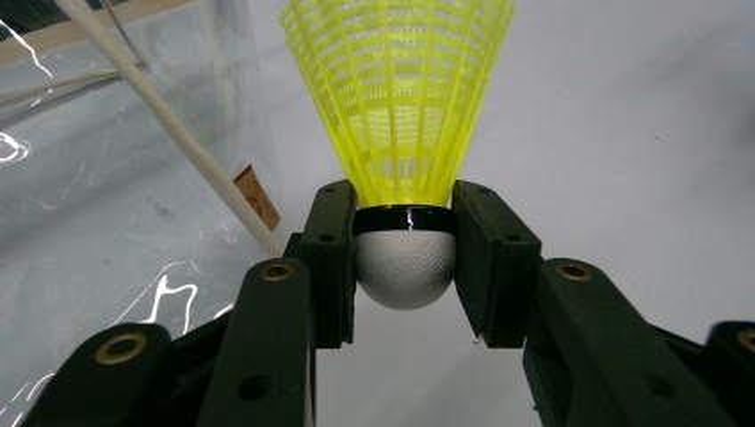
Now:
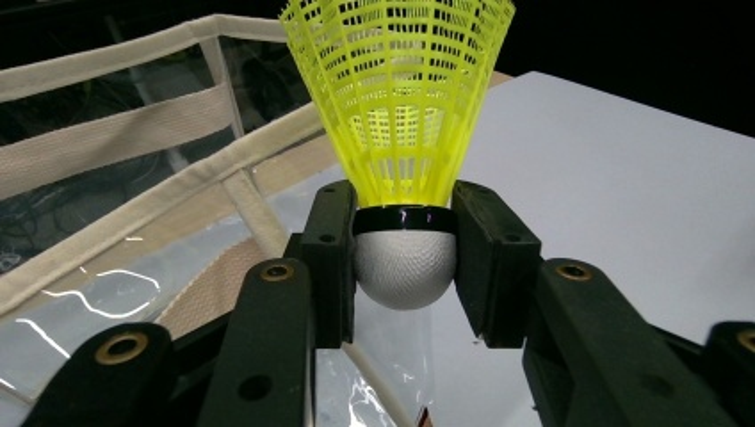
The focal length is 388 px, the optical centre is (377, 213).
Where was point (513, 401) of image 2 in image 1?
hidden
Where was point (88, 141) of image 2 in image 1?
out of view
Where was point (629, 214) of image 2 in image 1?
[553, 30]
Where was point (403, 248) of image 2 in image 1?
moved
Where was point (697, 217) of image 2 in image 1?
[625, 33]
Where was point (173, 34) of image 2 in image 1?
out of view
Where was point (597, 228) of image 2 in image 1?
[515, 43]
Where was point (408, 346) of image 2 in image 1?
[276, 147]
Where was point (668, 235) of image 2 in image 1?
[591, 49]
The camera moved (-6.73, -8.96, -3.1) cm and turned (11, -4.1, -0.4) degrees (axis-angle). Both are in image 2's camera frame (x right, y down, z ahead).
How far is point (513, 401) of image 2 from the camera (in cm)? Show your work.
Same point in image 1: hidden, so can't triangulate
Estimated depth ~ 24.4 cm
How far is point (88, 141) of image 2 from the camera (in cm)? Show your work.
Same point in image 1: out of view, so can't triangulate
Estimated depth ~ 21.3 cm
